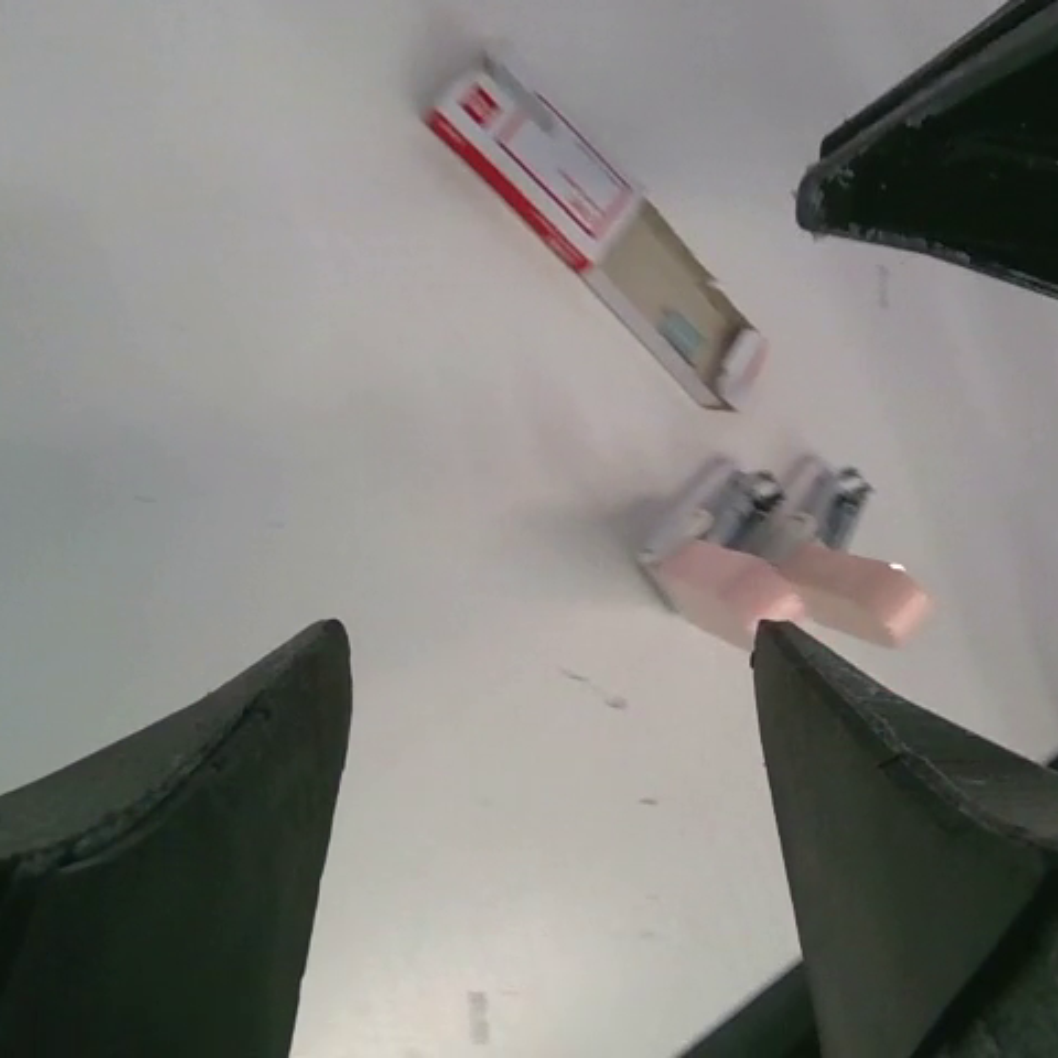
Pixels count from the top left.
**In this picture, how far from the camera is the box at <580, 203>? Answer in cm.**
Roughly 30.2 cm from the viewpoint.

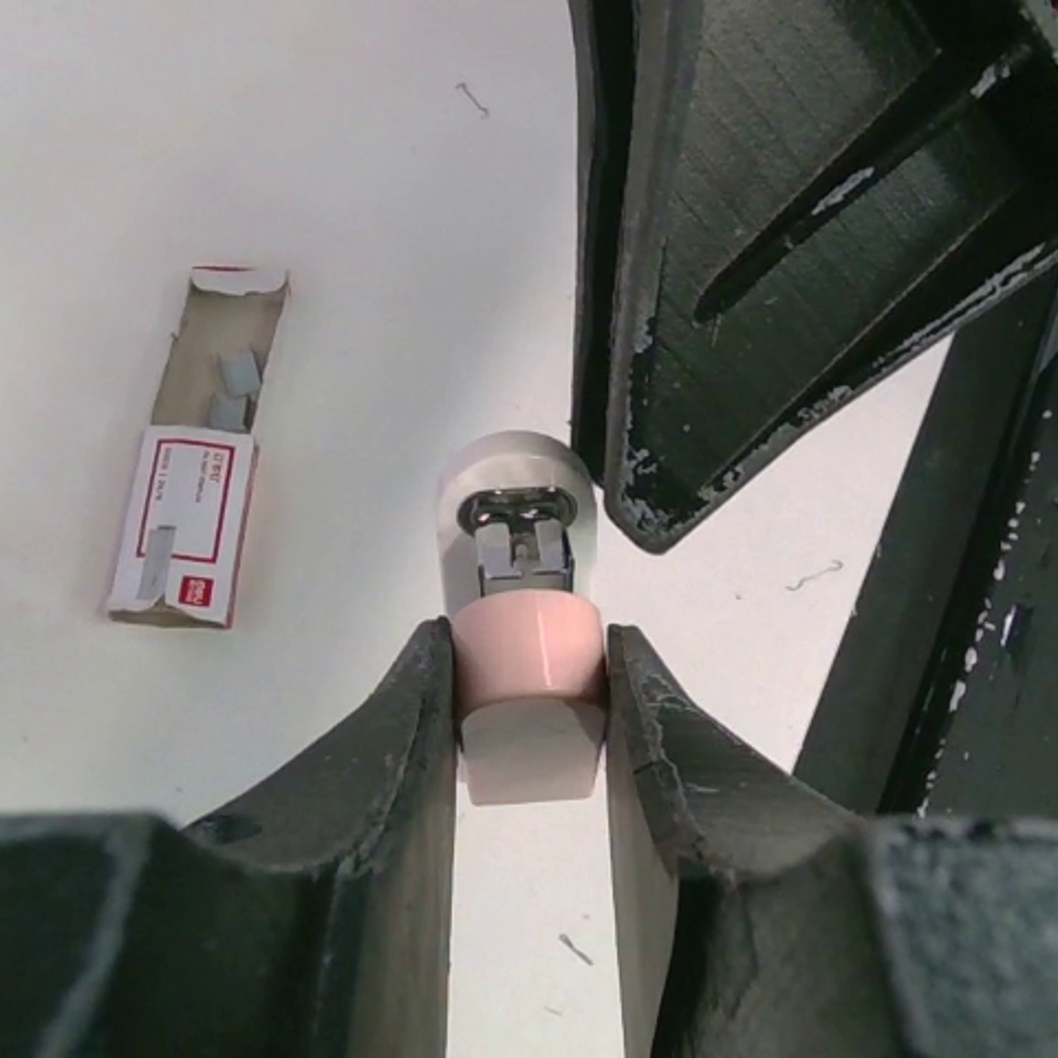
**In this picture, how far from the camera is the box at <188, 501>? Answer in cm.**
Roughly 31.8 cm from the viewpoint.

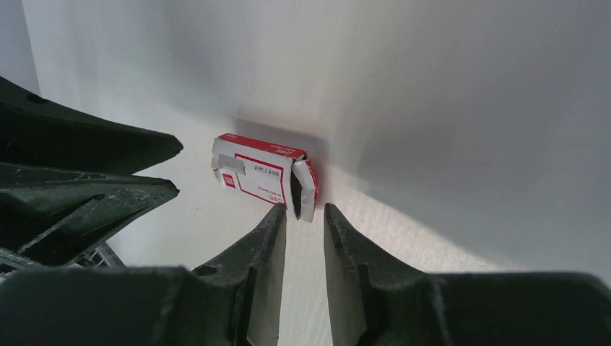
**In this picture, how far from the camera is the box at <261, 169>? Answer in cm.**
Roughly 17.7 cm from the viewpoint.

